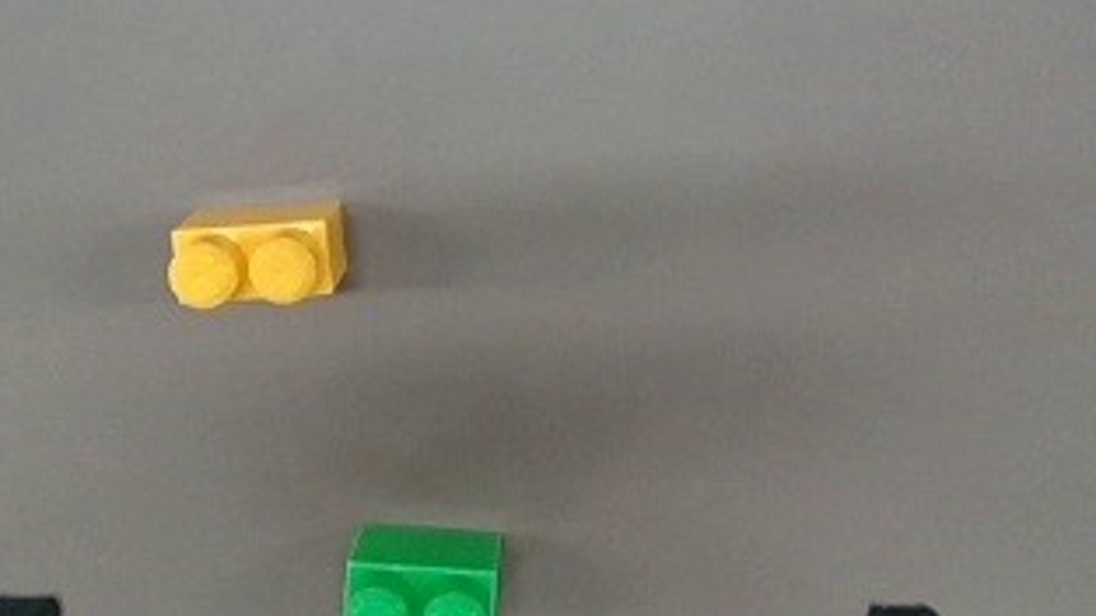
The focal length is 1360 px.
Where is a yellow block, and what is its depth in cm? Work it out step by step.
Pixel: (253, 253)
Edge pixels: (171, 261), (346, 249)
Apparent span = sqrt((346 - 171)^2 + (261 - 249)^2) = 175 px
True span: about 6.8 cm
Distance = focal length * true span / apparent span = 1360 * 6.8 / 175 = 52.8 cm
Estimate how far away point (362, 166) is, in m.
0.575
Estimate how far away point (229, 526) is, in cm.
60.3
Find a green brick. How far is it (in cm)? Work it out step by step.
Pixel: (425, 579)
Edge pixels: (348, 582), (498, 594)
Apparent span = sqrt((498 - 348)^2 + (594 - 582)^2) = 150 px
True span: about 6.3 cm
Distance = focal length * true span / apparent span = 1360 * 6.3 / 150 = 57.1 cm
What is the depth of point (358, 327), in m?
0.587
